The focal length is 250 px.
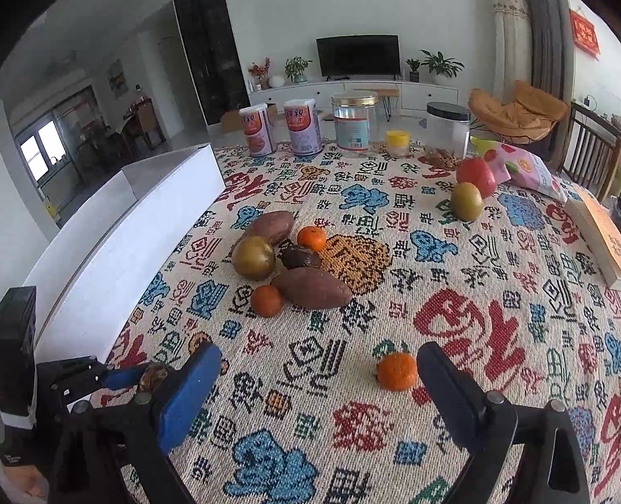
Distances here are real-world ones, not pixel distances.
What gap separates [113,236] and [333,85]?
2.768m

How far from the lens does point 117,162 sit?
3.087m

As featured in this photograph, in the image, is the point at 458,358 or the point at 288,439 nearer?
the point at 288,439

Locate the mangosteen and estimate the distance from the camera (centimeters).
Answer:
[153,377], 16.0 centimeters

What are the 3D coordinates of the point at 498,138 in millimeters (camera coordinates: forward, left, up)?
(1466, -1484, 954)

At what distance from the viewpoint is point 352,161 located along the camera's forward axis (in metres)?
0.465

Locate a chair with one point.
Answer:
(516, 110)

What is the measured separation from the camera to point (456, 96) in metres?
1.909

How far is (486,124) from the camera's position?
1.330m

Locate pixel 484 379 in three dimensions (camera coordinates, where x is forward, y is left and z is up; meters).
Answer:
(0.159, -0.149, -0.106)

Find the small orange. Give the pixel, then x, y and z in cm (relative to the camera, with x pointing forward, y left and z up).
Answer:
[396, 372], at (16.5, -6.4, -8.9)

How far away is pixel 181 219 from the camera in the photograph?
0.358 meters

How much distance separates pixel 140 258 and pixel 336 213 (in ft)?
0.919

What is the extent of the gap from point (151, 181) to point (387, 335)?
0.540 m

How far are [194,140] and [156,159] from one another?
3.157m

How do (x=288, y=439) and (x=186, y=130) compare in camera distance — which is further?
(x=186, y=130)

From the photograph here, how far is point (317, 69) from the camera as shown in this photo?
7.613 ft

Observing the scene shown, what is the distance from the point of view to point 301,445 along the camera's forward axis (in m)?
0.152

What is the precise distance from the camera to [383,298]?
24.0 centimetres

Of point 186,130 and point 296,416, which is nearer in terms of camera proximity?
point 296,416

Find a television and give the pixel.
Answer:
(358, 56)
